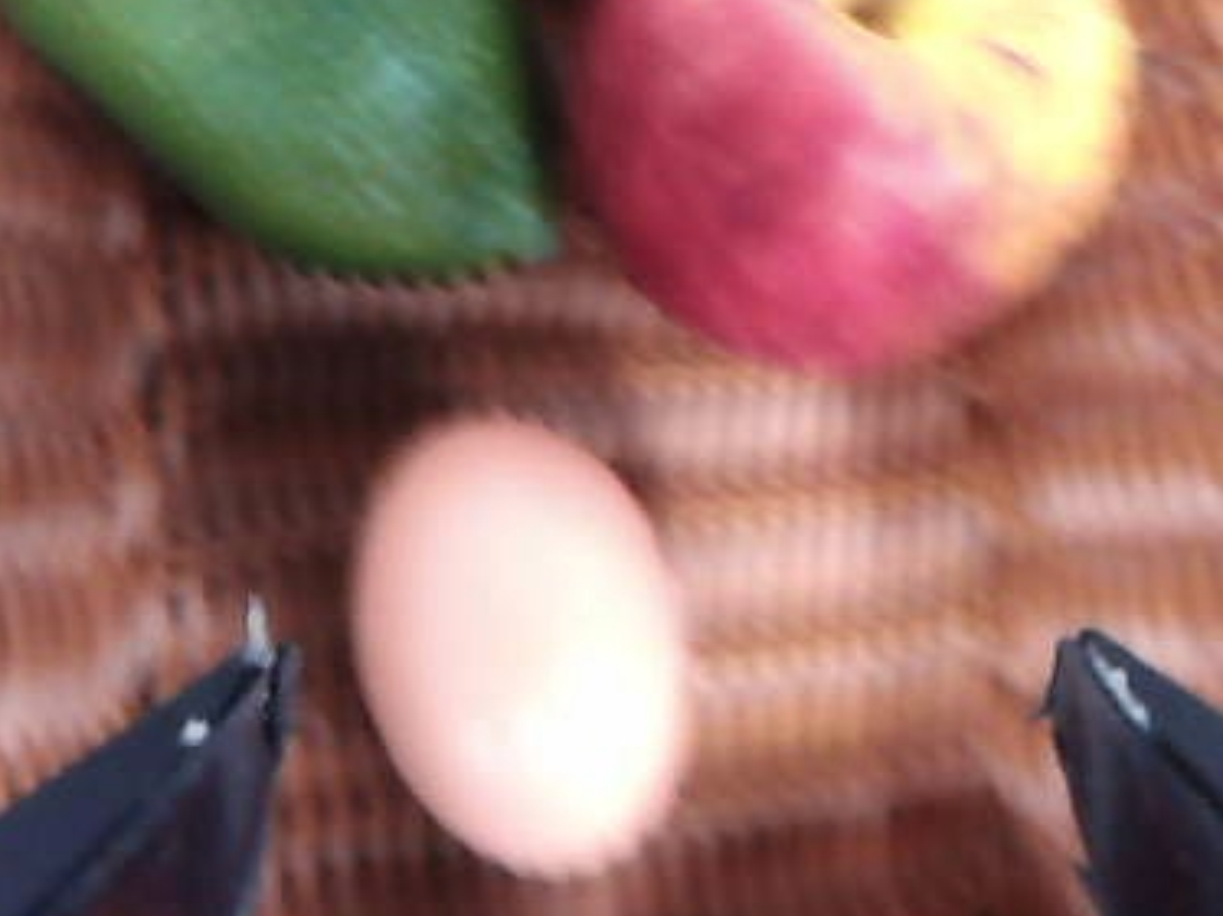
The width of the egg at (511, 603) is 43 mm.
A straight line from the egg at (511, 603) to the basket at (47, 423) would be 70 mm long.
From the viewpoint of this photo, the basket is 204 mm away.
